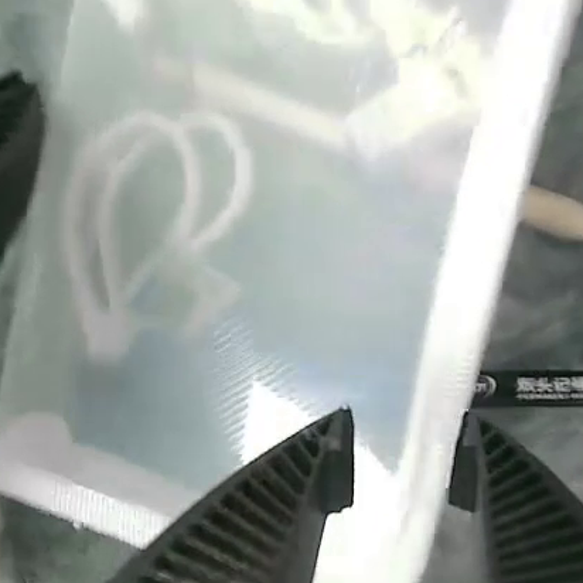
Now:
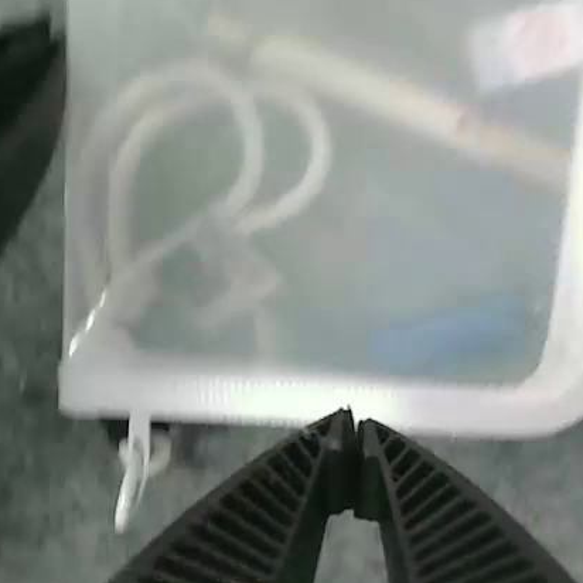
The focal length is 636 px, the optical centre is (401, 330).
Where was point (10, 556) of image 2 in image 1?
[69, 570]
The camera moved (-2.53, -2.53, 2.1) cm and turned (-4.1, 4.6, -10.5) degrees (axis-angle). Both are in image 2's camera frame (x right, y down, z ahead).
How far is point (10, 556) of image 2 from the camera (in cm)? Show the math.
Same point in image 1: (69, 570)
Lens distortion: small
Without the rotation = (69, 570) rotated by (4.1, -4.6, 10.5) degrees = (-27, 460)
Shift in y = 460 - 556 = -96 px
Pixels from centre = 460 - 330 = 130 px
Depth = (focal length * move down - pixels from centre * move ahead) / shift = (636 * (-2.53) - 130 * 2.1) / (-96) = (-1609.08 - 273) / (-96) = -1882.08 / (-96) = 19.6 cm
